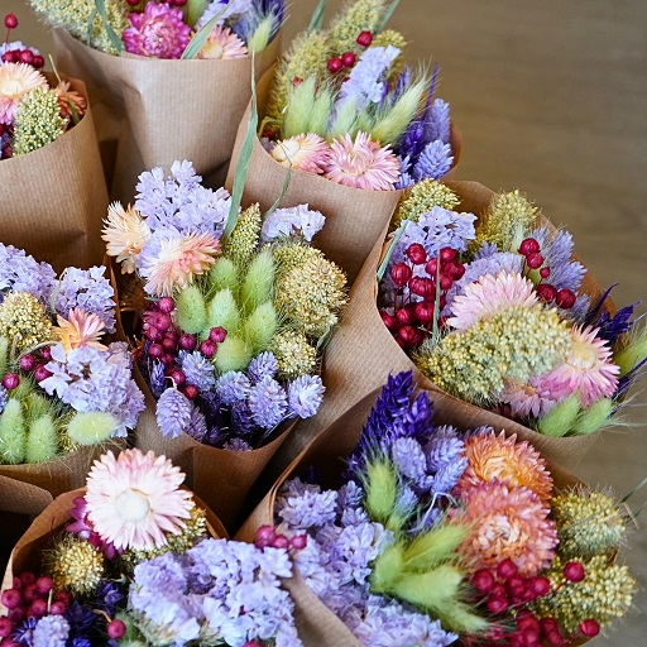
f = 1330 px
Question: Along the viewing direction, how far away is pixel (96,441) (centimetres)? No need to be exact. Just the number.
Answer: 64

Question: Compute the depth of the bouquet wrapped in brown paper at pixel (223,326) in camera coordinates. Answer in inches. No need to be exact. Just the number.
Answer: 27

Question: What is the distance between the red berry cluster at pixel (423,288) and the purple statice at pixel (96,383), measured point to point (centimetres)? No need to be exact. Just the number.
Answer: 18

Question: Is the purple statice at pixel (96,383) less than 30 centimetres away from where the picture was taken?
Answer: No

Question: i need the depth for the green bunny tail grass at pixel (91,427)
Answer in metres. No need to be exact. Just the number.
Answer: 0.64

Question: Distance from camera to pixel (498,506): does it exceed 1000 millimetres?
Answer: No

